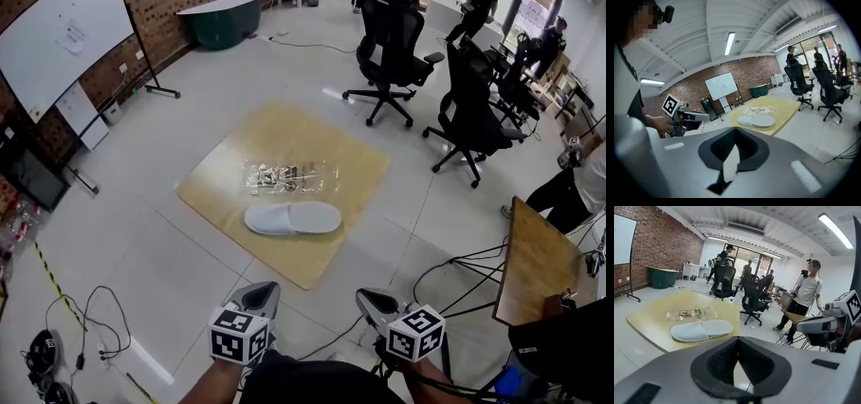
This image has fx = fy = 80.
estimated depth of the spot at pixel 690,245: 3.26 meters
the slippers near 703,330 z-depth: 0.36 meters
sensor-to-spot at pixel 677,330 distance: 0.31 meters
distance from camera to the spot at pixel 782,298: 3.97 meters
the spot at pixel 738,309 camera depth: 0.74 meters
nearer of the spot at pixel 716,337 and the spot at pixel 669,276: the spot at pixel 716,337
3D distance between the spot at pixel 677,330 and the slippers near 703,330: 0.12 meters
